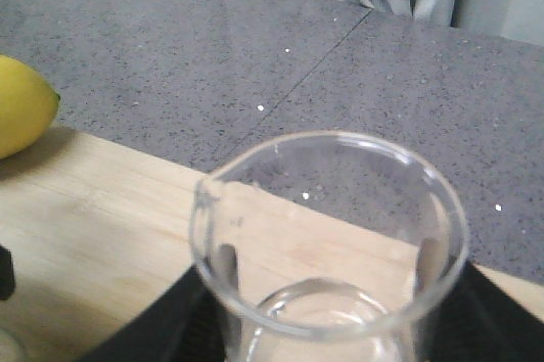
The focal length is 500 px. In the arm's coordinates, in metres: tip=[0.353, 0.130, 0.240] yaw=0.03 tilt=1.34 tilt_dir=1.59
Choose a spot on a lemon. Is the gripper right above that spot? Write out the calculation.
Lemon: pixel (28, 99)
Where the gripper would land: (333, 301)
Offset right in the picture ≈ -0.161 m
Offset up in the picture ≈ 0.168 m
Picture right, in the arm's axes = (cos(yaw), sin(yaw)) = (cos(0.03), sin(0.03)) = (1.000, 0.030)
Picture up, in the arm's axes = (-sin(yaw), cos(yaw)) = (-0.030, 1.000)
Move = offset right · picture right + offset up · picture up = -0.161 · (1.000, 0.030) + 0.168 · (-0.030, 1.000) = (-0.166, 0.163) m
Goal = tip + move = (0.353, 0.130) + (-0.166, 0.163) = (0.187, 0.293) m
Distance to move = √((-0.166)² + 0.163²) = 0.233 m
Lined up (within 0.02 m)? 0.233 ≥ 0.02, so no
